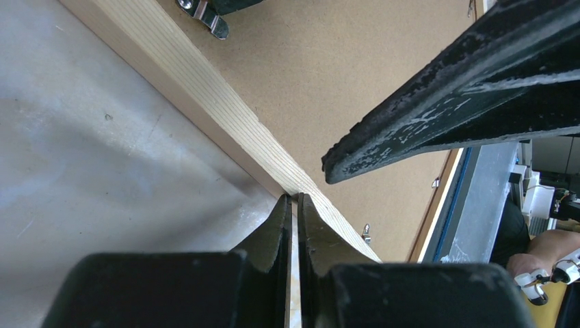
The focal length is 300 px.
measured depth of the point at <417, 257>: 31.6 cm.
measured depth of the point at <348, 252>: 8.0 cm.
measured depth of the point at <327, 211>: 17.1 cm.
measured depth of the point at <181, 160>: 12.3 cm.
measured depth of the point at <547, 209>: 97.1 cm.
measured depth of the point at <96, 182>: 10.1 cm.
